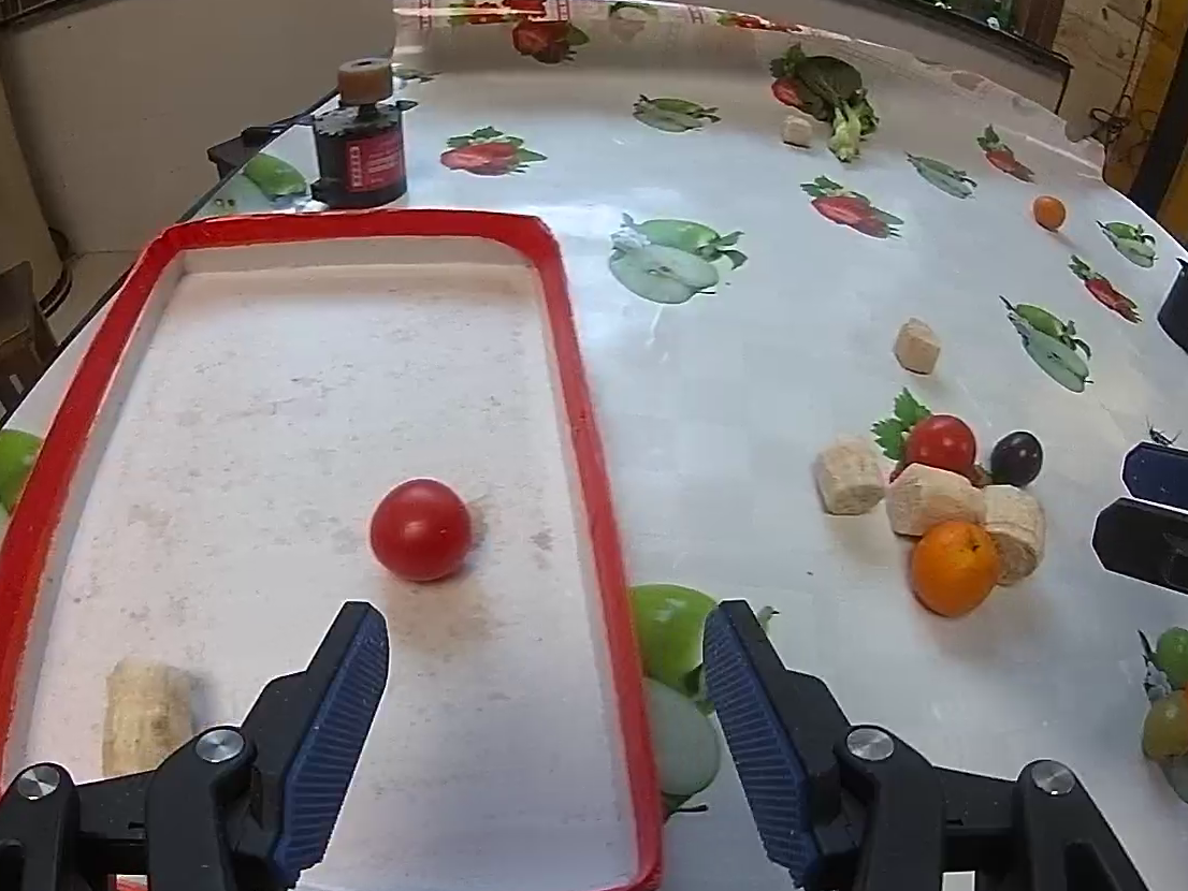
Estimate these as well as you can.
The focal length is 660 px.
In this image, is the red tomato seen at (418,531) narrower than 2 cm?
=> no
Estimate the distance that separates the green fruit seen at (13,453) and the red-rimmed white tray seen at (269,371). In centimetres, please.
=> about 12.7 cm
